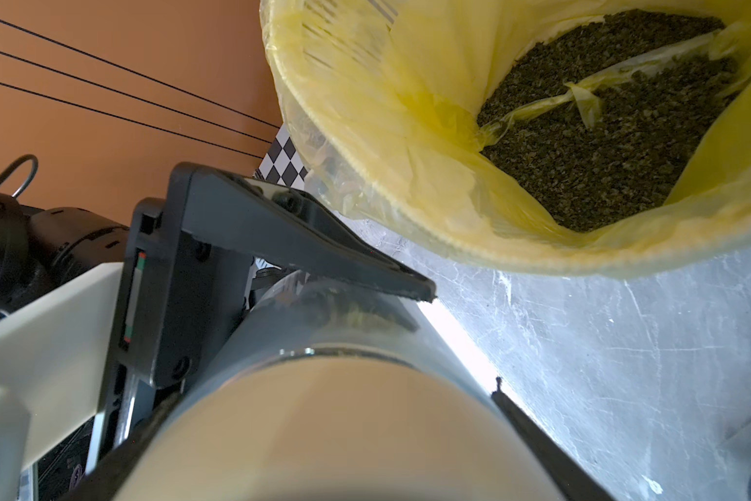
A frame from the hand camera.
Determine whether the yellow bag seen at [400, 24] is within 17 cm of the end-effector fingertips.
nope

